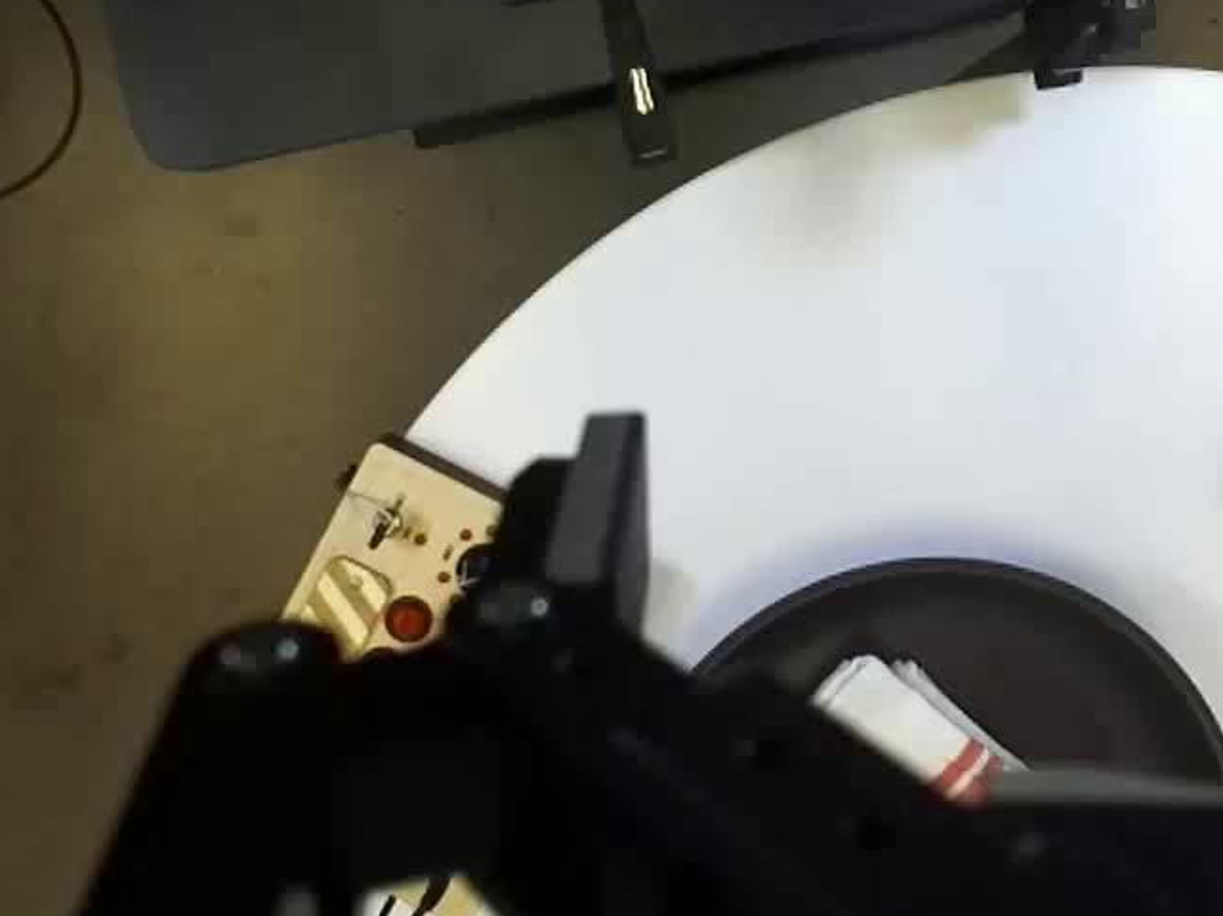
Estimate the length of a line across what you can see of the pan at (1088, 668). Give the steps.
Physical size ≈ 22.0 cm
Opposite edges: (782, 597), (1214, 718)
Apparent size = √((1214 − 782)² + (718 − 597)²) = 449 px
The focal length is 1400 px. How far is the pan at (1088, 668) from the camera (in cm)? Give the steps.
Distance from the camera = focal length × physical size / apparent size = 1400 × 22.0 / 449 = 68.6 cm
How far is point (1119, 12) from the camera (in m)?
0.62
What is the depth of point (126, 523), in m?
1.63
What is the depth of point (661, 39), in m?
0.65
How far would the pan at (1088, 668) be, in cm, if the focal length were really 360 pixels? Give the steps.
Distance from the camera = focal length × physical size / apparent size = 360 × 22.0 / 449 = 17.6 cm
